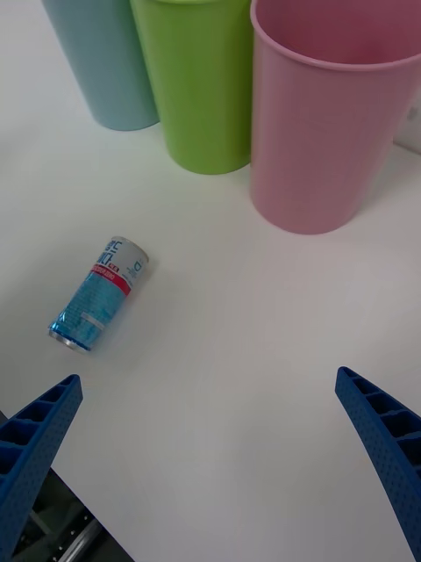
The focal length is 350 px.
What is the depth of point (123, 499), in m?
0.32
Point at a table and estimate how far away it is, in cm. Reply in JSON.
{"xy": [246, 352], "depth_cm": 37.7}
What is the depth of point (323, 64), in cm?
24.5
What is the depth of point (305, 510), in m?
0.31
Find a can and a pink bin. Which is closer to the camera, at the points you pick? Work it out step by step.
Can: at (99, 293), depth ≈ 37.0 cm
Pink bin: at (328, 123), depth ≈ 29.3 cm
Depths: 29.3 < 37.0
Closer: pink bin
